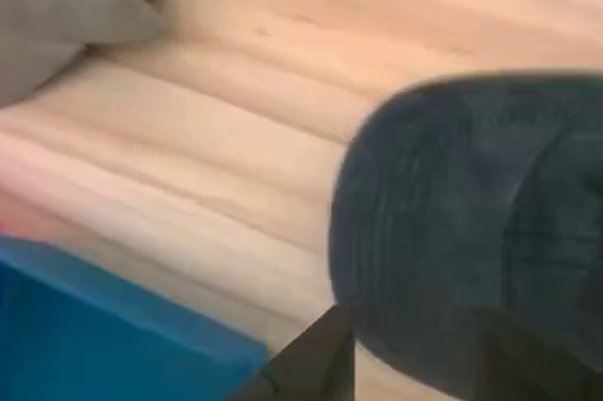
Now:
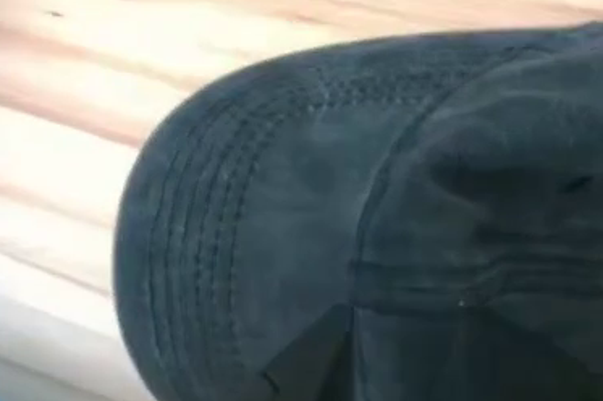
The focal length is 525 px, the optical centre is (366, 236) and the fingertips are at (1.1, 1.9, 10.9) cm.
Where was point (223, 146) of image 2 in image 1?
[412, 147]
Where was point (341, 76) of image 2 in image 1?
[490, 100]
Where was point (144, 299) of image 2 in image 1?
[352, 247]
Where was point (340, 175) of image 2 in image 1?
[498, 173]
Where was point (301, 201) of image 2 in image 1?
[471, 188]
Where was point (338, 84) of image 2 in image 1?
[488, 106]
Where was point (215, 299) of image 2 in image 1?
[405, 250]
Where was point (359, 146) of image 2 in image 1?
[511, 154]
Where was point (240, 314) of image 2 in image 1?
[423, 261]
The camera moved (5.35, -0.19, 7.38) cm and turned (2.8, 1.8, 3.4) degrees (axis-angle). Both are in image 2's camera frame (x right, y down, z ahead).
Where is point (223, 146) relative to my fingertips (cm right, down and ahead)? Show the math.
Same point in image 1: (412, 147)
Lens distortion: small
With the camera's turn undone = (412, 147) rotated by (-2.8, -1.8, -3.4) degrees = (391, 171)
Parallax in x = 391 - 223 = 168 px
Pixels from centre = 391 - 366 = 25 px
Depth = (focal length × move right - pixels from centre × move ahead) / parallax = (525 × 5.35 - 25 × 7.38) / 168 = (2808.75 - 184.5) / 168 = 2624.25 / 168 = 15.6 cm
Right of the camera = (x - centre x) × depth / focal length = (223 - 366) × 15.6 / 525 = -4.2 cm
Down from the camera = (y - centre y) × depth / focal length = (146 - 236) × 15.6 / 525 = -2.7 cm
Offset = (right, down, depth) - fingertips = (-4.2, -2.7, 15.6) - (1.1, 1.9, 10.9) = (-5.3, -4.6, 4.7) cm
Between the fingers? no
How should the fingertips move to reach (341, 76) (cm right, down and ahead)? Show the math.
Same point in image 1: (490, 100)
Lens distortion: small
With the camera's turn undone = (490, 100) rotated by (-2.8, -1.8, -3.4) degrees = (464, 121)
Parallax in x = 464 - 341 = 123 px
Pixels from centre = 464 - 366 = 98 px
Depth = (focal length × move right - pixels from centre × move ahead) / parallax = (525 × 5.35 - 98 × 7.38) / 123 = (2808.75 - 723.24) / 123 = 2085.51 / 123 = 17.0 cm
Right of the camera = (x - centre x) × depth / focal length = (341 - 366) × 17.0 / 525 = -0.8 cm
Down from the camera = (y - centre y) × depth / focal length = (76 - 236) × 17.0 / 525 = -5.2 cm
Offset = (right, down, depth) - fingertips = (-0.8, -5.2, 17.0) - (1.1, 1.9, 10.9) = (-1.9, -7.1, 6.1) cm
Between the fingers? no
